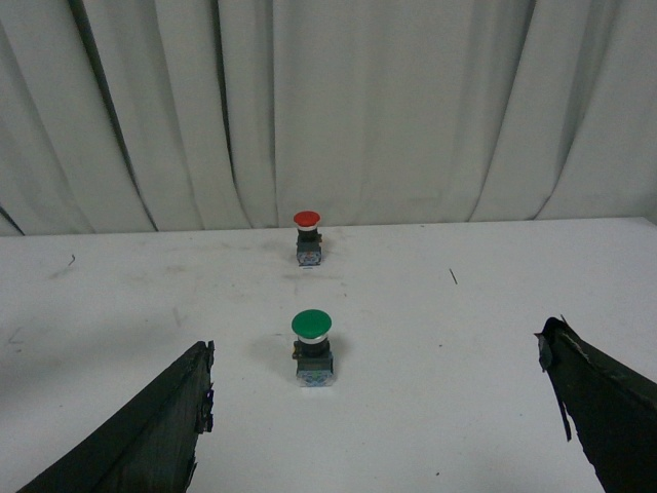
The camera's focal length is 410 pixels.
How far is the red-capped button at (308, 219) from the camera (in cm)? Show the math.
Actual size: about 3.6 cm
Edges: (294, 219), (319, 219)
Size in pixels = 319 - 294 = 25 px
Distance from the camera = focal length * actual size / size in pixels = 410 * 3.6 / 25 = 59.0 cm
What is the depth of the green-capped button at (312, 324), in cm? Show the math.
Actual size: about 3.7 cm
Edges: (292, 324), (331, 324)
Size in pixels = 331 - 292 = 39 px
Distance from the camera = focal length * actual size / size in pixels = 410 * 3.7 / 39 = 38.9 cm
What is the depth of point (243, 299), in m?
0.547
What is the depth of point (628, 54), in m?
0.536
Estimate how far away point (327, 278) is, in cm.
58.0
